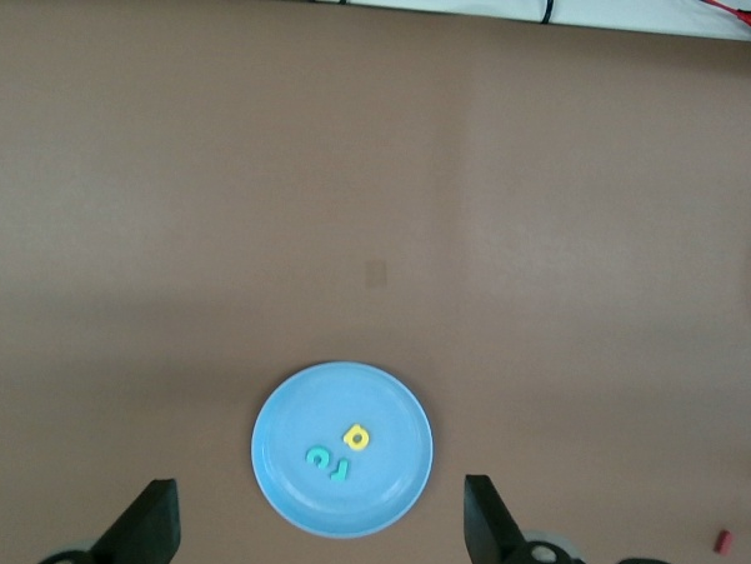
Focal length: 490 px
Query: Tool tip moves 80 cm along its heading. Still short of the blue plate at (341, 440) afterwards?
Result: no
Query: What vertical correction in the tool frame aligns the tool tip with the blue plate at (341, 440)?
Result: down 12.5 cm
